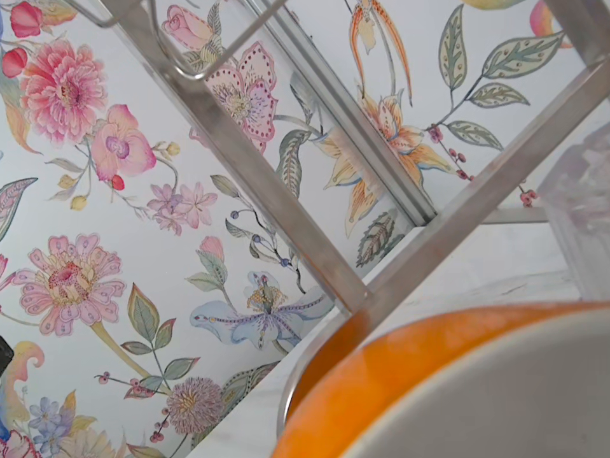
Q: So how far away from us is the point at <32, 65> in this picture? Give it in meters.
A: 0.573 m
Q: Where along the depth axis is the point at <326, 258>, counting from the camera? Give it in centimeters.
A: 17.8 cm
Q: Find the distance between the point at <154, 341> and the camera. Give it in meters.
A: 0.616 m
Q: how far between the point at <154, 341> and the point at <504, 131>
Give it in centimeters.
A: 52.0 cm
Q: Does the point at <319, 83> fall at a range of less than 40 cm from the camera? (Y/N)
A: N
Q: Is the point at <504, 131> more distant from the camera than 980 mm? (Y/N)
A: N
